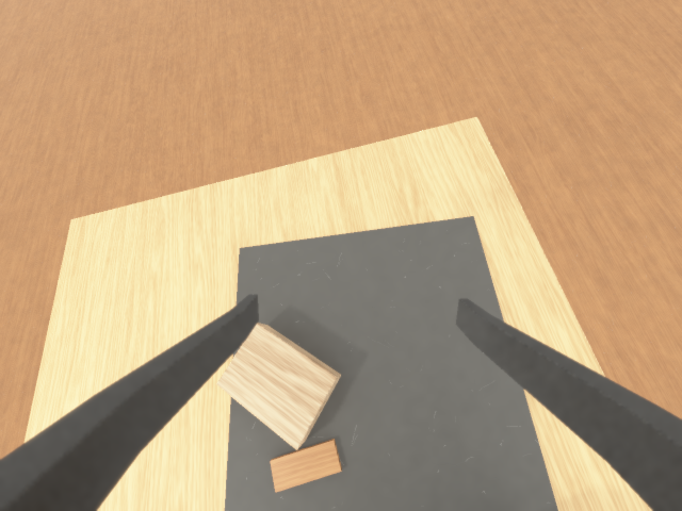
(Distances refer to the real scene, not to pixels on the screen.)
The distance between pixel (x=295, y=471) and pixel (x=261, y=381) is 8.1 centimeters.
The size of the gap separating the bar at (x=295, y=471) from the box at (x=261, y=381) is 0.6 centimeters.
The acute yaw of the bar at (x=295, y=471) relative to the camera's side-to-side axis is 17 degrees.
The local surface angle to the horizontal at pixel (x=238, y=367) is 0 degrees.
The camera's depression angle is 68 degrees.
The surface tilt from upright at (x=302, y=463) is 90 degrees.
